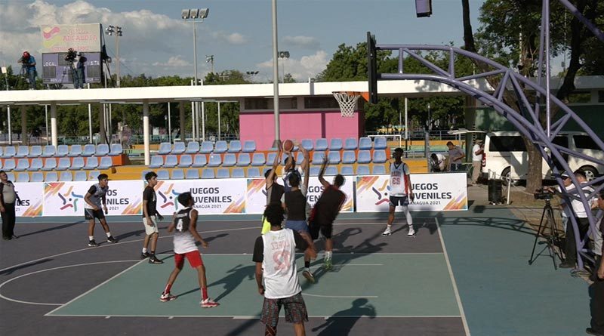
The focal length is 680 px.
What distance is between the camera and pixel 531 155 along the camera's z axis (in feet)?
75.7

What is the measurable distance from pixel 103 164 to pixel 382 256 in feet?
66.6

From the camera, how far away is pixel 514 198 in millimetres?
22766

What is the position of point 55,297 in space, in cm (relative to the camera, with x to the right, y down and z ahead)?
(-414, 218, 1139)

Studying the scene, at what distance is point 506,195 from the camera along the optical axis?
2311 centimetres

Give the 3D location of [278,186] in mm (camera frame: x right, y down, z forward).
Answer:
(-428, 351, 12594)

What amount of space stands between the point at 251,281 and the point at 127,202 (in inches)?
456

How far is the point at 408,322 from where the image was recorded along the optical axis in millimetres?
9281

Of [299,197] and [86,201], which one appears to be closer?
[299,197]

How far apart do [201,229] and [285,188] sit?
6.68m

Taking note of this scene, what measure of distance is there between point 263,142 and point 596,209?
21070 mm

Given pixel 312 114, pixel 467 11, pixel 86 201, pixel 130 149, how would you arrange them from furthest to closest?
pixel 130 149 → pixel 312 114 → pixel 467 11 → pixel 86 201

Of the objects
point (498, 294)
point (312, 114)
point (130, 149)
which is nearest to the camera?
point (498, 294)

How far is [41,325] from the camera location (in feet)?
31.8

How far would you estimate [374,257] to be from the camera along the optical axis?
14.2 metres

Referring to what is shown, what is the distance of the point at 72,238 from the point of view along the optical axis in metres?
18.3

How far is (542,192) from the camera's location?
1331 cm

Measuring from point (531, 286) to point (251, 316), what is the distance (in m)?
4.73

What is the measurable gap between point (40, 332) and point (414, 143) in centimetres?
4058

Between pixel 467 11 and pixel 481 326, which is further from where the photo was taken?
pixel 467 11

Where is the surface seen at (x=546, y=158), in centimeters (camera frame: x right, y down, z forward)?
(452, -17, 1252)

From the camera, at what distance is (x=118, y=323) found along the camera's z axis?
966 cm

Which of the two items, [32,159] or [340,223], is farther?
[32,159]
